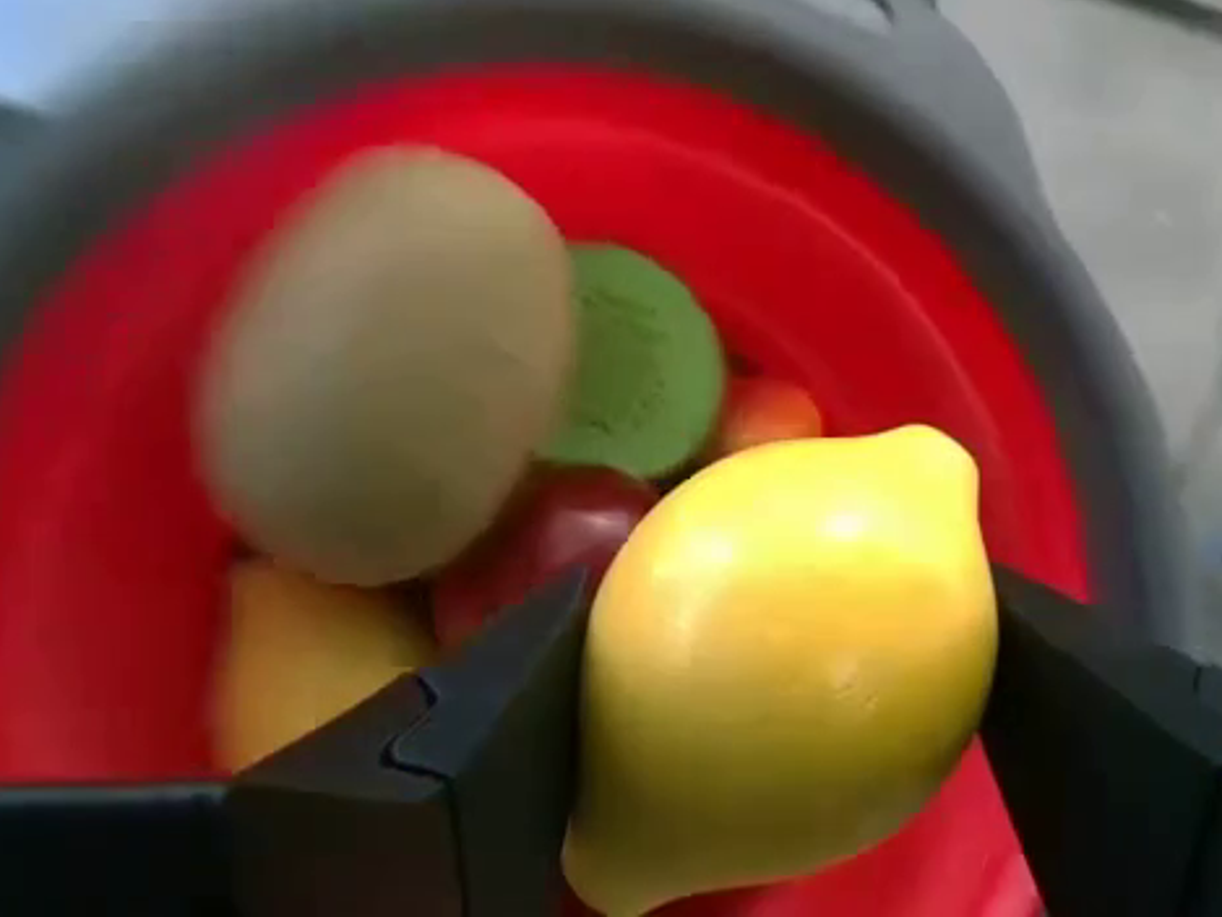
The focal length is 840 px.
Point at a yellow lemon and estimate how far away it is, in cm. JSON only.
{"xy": [782, 660], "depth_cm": 8.1}
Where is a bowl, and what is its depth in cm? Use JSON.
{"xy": [40, 579], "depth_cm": 11.9}
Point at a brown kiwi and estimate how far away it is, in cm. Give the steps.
Pixel: (392, 358)
Endpoints: (254, 547), (516, 186)
Span in pixels = sqrt((516 - 254)**2 + (547 - 186)**2) = 446 px
Actual span ~ 6.9 cm
Distance from the camera = focal length * actual span / span in pixels = 840 * 6.9 / 446 = 13.0 cm
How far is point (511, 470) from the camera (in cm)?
13.1
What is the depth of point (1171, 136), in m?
1.611
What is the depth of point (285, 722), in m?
0.135
